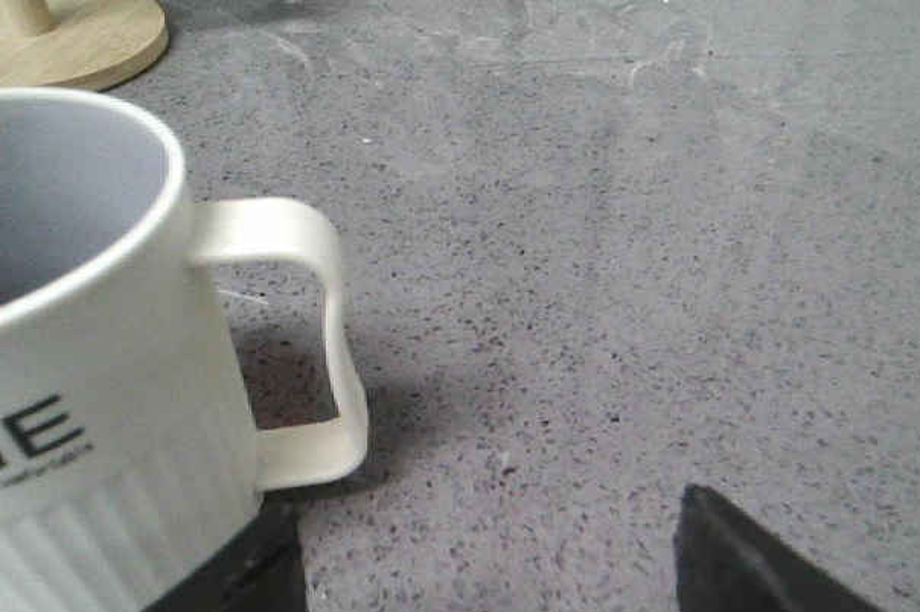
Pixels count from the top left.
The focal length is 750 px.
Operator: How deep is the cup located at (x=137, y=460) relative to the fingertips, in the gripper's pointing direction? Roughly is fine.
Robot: 1 inch
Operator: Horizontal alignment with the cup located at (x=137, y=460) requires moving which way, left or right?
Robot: Left
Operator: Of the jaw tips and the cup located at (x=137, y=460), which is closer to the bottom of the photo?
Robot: The jaw tips
